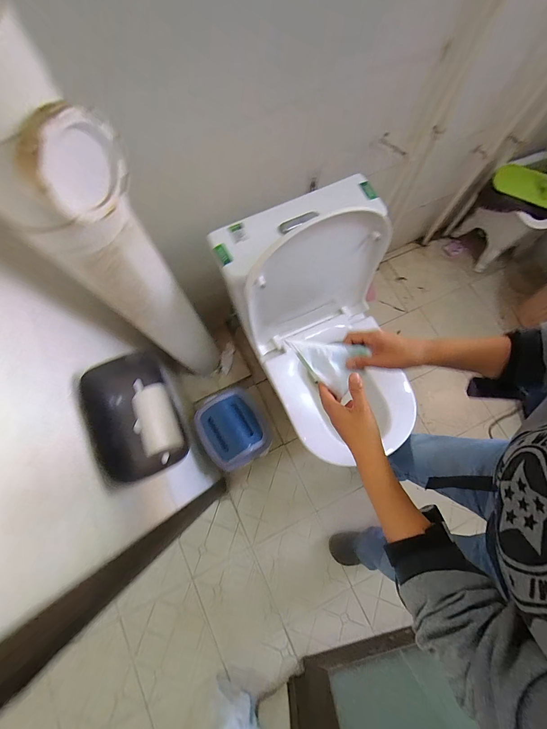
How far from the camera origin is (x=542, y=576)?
25.0 centimetres

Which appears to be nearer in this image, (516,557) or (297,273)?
(516,557)

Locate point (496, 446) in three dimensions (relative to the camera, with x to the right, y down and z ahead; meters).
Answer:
(0.522, 0.191, 0.676)

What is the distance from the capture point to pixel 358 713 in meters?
0.91

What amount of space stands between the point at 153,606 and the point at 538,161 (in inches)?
108.98

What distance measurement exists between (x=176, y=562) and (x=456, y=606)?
50.90 inches

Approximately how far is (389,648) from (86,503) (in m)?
1.35

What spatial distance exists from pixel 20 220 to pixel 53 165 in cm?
15.8

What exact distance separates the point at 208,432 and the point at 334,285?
651 millimetres

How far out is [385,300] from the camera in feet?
4.88

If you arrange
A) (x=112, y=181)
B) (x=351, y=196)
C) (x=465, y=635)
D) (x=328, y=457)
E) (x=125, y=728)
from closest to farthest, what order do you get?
(x=465, y=635)
(x=112, y=181)
(x=351, y=196)
(x=328, y=457)
(x=125, y=728)

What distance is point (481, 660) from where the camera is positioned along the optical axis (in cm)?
25.2

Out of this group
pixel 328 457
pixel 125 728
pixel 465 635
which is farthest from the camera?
pixel 125 728

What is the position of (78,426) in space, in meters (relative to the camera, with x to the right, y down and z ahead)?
(-0.348, 0.111, 0.516)

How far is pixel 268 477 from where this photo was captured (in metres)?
1.28

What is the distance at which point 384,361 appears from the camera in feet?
1.52

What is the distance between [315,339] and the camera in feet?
3.43

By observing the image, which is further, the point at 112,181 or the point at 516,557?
the point at 112,181

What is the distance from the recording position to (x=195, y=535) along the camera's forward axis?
1.26 m

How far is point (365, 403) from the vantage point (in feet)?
1.38

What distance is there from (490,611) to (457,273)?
1.75 m

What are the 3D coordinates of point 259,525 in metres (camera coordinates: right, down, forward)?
(-0.062, 0.700, 1.258)

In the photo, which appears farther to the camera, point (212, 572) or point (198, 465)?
point (212, 572)
